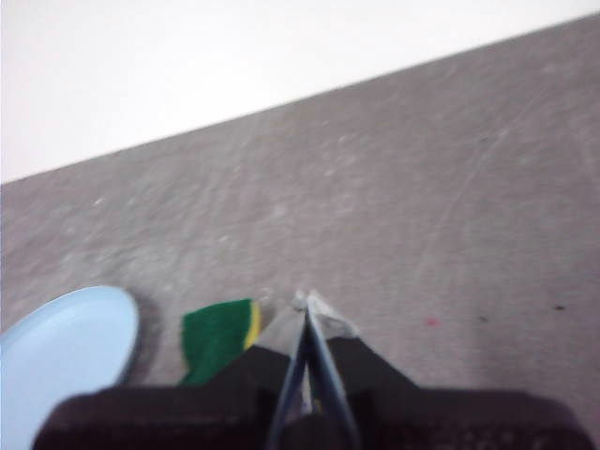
Query: Measured horizontally, which side edge of the photo is a longer distance from the plate @ (66,342): right or left?
Result: Right
Query: If this photo were rotated 90 degrees clockwise, would the plate @ (66,342) end up nearer the bottom or top?
Result: Top
